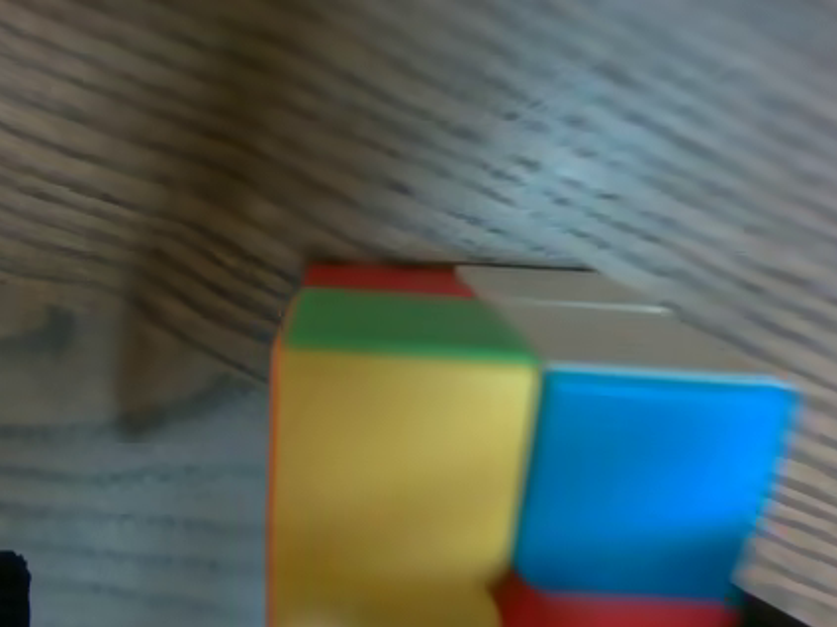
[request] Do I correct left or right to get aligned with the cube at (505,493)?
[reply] right
